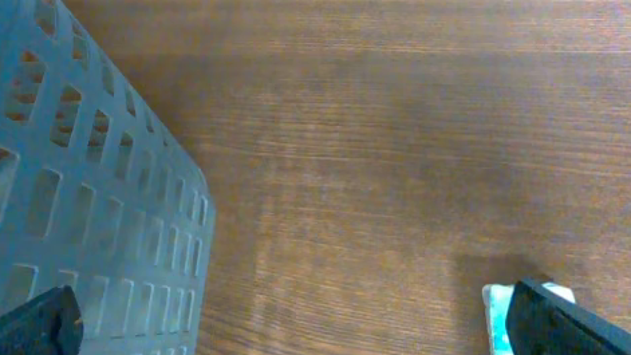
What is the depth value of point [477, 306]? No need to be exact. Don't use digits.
Thirty-two centimetres

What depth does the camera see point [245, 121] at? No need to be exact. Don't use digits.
Forty centimetres

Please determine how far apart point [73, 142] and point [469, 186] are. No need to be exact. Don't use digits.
Twenty-eight centimetres

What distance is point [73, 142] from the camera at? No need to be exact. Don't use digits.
Seventeen centimetres

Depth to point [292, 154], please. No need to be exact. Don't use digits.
Thirty-eight centimetres

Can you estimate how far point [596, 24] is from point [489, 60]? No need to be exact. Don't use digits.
Nine centimetres

